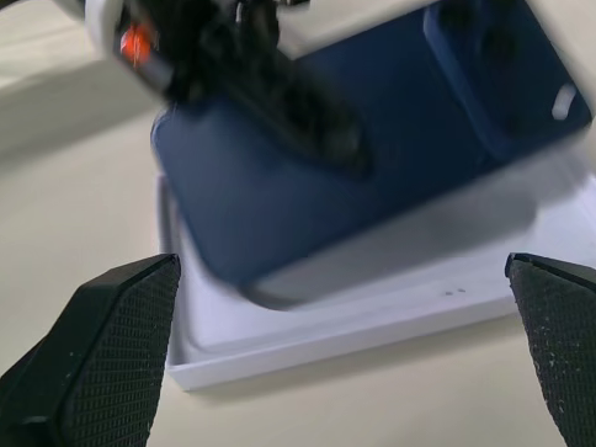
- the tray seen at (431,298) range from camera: 18.7 centimeters.
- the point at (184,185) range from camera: 18.3 centimeters.
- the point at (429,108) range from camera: 17.6 centimeters.
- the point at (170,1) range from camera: 16.9 centimeters.
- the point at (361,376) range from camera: 17.0 centimeters.
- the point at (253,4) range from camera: 18.6 centimeters.
